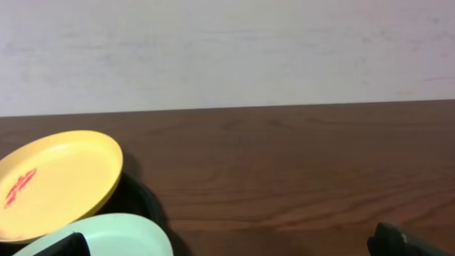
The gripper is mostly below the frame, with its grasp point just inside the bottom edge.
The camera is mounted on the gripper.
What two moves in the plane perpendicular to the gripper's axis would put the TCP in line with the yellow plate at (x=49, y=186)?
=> left 23.0 centimetres, then down 13.2 centimetres
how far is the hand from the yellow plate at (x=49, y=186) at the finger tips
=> around 36.2 centimetres
